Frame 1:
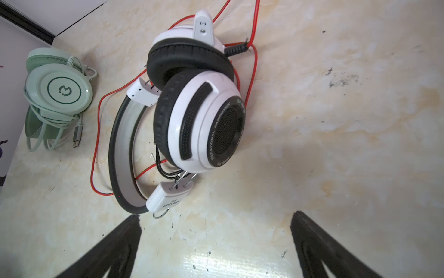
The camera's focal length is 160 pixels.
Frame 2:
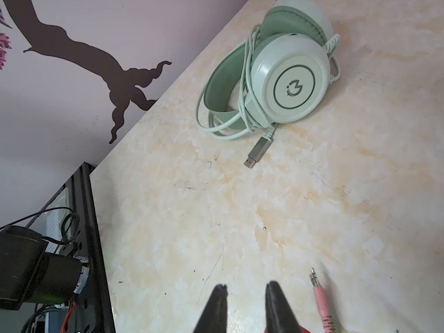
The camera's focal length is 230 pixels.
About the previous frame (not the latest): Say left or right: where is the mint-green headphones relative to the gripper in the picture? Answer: left
